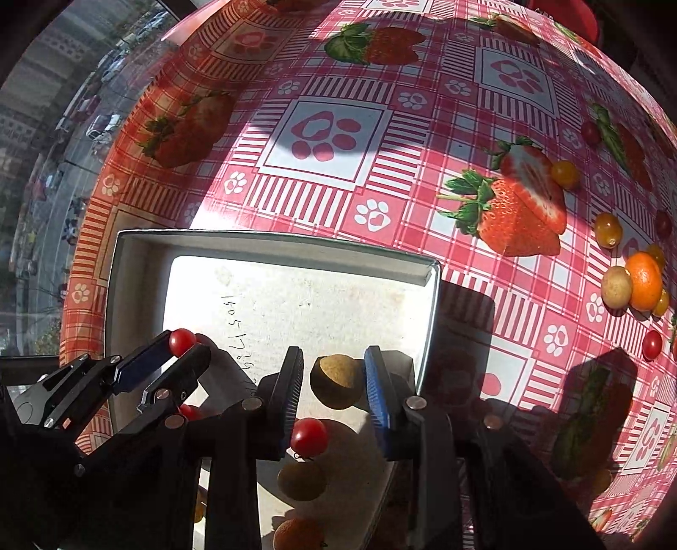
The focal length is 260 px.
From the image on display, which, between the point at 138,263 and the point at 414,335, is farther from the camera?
the point at 138,263

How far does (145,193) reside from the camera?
16.9 cm

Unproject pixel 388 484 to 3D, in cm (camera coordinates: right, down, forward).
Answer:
(2.6, 9.0, 9.3)

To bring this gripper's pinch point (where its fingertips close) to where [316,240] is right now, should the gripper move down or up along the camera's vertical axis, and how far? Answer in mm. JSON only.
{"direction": "up", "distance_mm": 56}

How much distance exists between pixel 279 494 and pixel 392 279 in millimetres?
159

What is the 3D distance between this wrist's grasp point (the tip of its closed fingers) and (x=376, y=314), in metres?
0.032

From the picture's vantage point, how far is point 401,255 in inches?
3.82

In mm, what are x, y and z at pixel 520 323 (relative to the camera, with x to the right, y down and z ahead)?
(102, 19, 114)

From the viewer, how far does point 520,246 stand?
0.115 metres

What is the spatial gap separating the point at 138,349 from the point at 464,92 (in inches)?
10.92

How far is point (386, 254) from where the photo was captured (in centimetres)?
10.1

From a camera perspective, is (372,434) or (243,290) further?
(243,290)

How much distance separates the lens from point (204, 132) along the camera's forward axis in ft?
0.567

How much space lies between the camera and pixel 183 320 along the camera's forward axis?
15.7cm

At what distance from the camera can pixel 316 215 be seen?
0.146 meters

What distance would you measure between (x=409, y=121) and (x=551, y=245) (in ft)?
0.383

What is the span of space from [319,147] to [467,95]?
0.382ft

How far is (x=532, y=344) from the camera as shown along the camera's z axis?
110 mm

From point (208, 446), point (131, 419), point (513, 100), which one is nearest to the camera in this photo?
point (208, 446)

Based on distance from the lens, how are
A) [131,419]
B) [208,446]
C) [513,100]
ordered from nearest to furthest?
[208,446] → [513,100] → [131,419]

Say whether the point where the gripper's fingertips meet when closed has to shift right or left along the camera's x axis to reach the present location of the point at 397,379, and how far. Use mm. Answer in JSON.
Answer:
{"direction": "right", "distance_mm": 24}

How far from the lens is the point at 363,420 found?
0.127 metres

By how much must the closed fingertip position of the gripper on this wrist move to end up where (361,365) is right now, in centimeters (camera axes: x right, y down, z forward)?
(1.3, 0.1, -0.6)

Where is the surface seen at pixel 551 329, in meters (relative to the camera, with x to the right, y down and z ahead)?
(0.125, 0.023, 0.107)

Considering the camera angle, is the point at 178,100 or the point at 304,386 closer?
the point at 304,386

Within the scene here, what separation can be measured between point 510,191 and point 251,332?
0.173m
